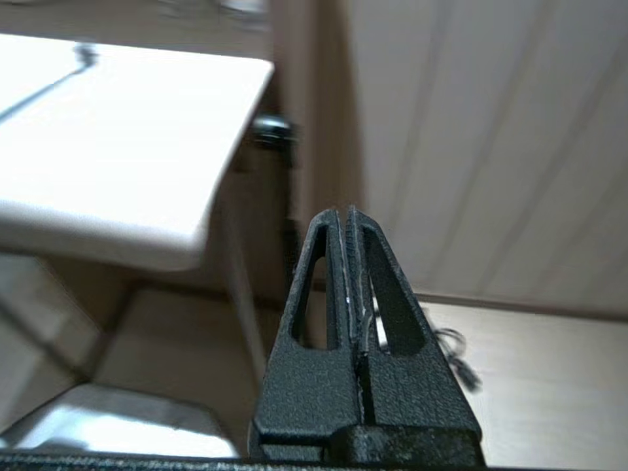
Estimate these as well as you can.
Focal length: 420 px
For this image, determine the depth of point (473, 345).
42.9 in
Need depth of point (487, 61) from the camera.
24.2 in
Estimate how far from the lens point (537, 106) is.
26.1 in
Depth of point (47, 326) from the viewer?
44.4 in
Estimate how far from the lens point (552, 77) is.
24.5 in
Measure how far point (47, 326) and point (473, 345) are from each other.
44.5 in
